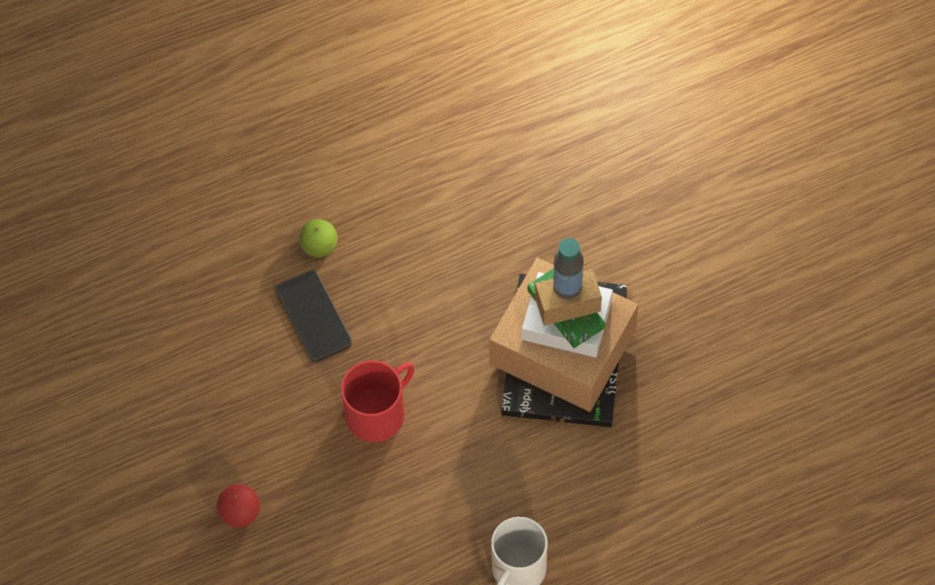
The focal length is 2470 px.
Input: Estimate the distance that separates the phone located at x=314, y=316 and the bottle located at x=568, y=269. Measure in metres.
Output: 0.50 metres
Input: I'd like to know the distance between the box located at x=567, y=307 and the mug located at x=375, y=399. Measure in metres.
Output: 0.37 metres
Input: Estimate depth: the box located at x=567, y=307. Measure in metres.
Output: 3.63 metres
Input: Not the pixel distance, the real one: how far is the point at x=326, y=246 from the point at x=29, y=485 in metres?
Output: 0.59 metres
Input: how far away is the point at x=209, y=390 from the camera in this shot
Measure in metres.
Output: 3.81 metres
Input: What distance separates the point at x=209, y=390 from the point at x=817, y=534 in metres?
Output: 0.95 metres
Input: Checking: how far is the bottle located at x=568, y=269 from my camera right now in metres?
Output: 3.54 metres
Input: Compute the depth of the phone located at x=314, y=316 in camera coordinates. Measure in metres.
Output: 3.86 metres
